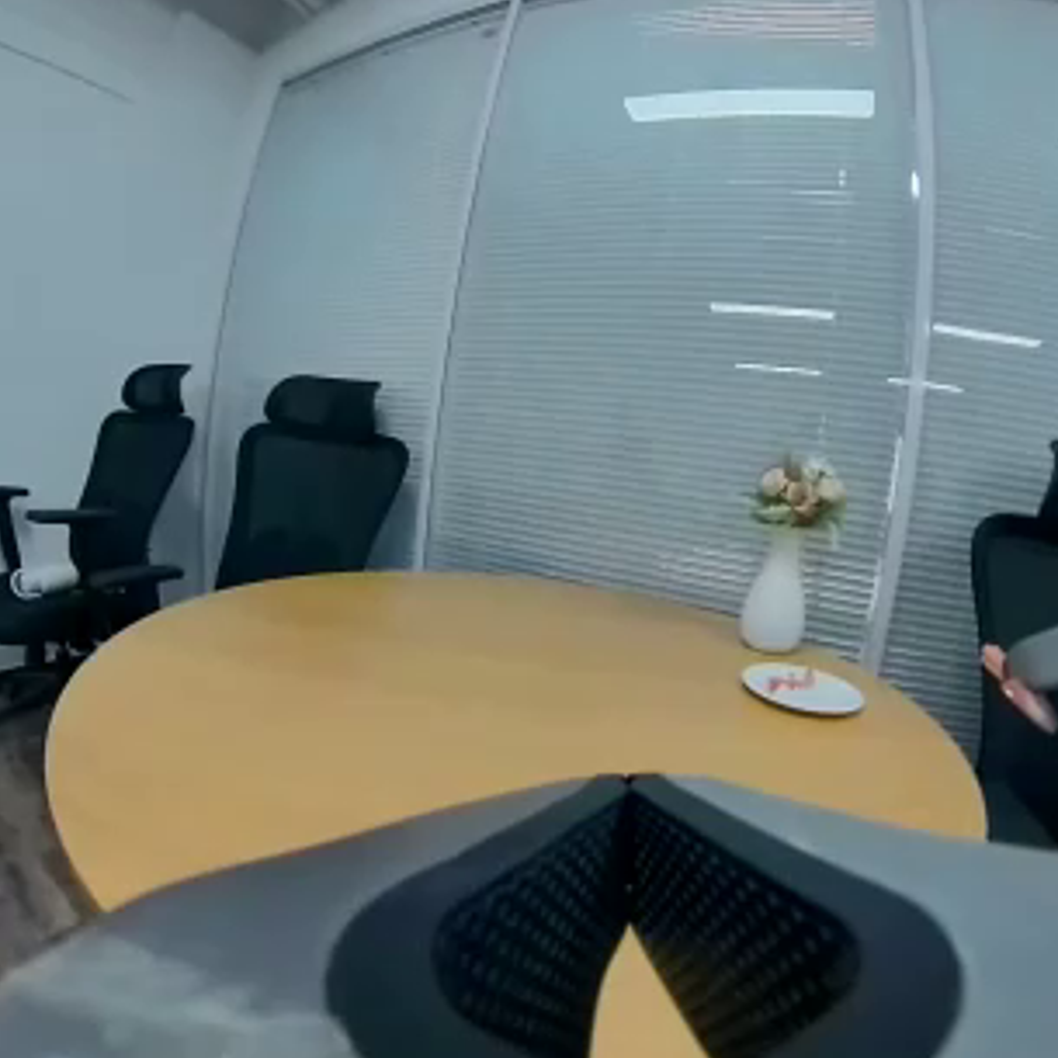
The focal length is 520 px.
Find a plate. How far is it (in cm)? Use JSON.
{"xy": [785, 685], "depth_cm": 63.9}
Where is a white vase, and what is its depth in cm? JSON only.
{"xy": [778, 591], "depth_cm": 78.9}
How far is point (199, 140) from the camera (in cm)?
147.4
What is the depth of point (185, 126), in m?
1.418
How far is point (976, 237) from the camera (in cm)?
87.9
